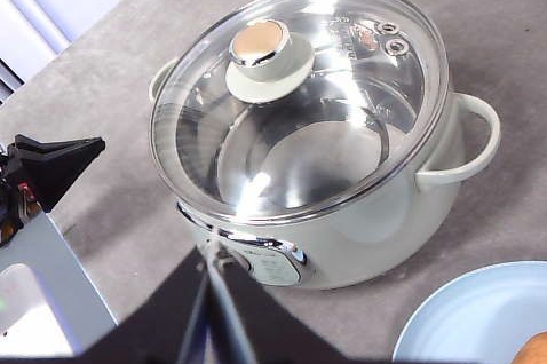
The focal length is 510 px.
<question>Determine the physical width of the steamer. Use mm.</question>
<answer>227 mm</answer>
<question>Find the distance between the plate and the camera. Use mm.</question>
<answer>380 mm</answer>
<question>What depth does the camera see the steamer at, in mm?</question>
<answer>354 mm</answer>
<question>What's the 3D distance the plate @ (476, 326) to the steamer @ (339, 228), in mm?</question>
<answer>133 mm</answer>
